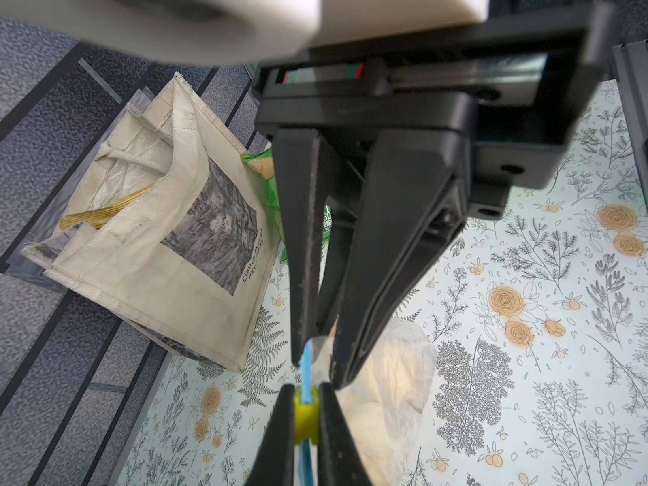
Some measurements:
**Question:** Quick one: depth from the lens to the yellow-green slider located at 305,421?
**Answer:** ~3.3 in

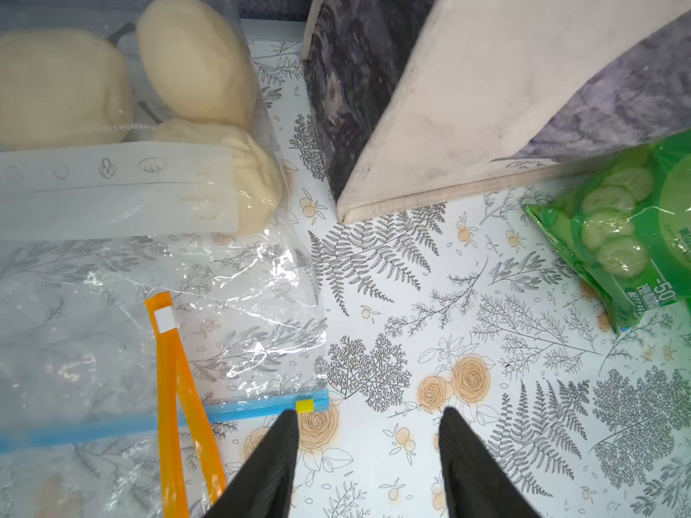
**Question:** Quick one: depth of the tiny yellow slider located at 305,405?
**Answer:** ~9.2 in

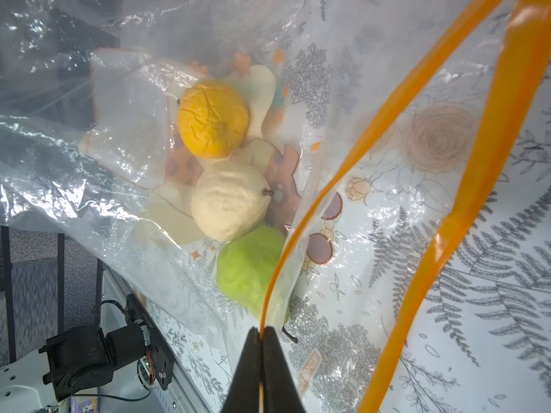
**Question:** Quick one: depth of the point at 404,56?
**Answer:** ~6.5 in

